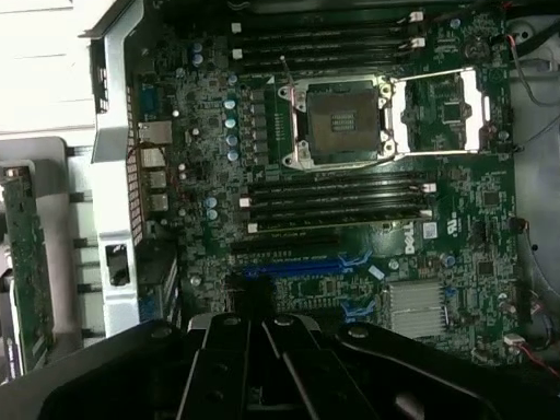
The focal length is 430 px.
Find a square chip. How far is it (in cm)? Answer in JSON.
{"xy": [345, 119], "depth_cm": 35.1}
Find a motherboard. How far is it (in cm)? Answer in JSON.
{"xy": [325, 153], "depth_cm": 35.0}
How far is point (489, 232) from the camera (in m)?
0.357
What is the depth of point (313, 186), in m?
0.352
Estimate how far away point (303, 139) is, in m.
0.350
